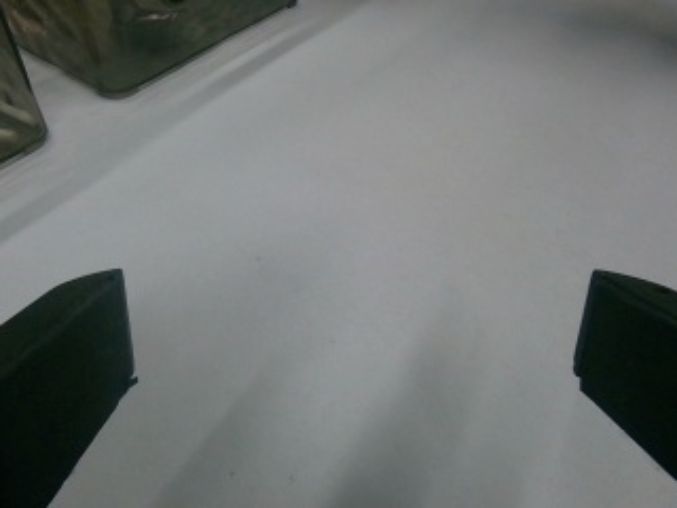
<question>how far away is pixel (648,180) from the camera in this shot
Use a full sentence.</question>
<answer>Pixel (648,180) sits 0.231 m from the camera.</answer>
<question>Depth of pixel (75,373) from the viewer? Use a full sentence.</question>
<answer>Relative to the camera, pixel (75,373) sits at a depth of 0.064 m.</answer>
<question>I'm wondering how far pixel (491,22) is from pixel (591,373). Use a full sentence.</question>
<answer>distance from pixel (591,373) to pixel (491,22) is roughly 0.298 m</answer>
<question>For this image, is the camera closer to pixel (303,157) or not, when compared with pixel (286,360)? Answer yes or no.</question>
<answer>No.</answer>
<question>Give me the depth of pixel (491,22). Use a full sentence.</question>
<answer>From the viewpoint of this photo, pixel (491,22) is 0.314 m away.</answer>
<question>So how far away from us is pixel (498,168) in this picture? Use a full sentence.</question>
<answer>From the viewpoint of this photo, pixel (498,168) is 0.217 m away.</answer>
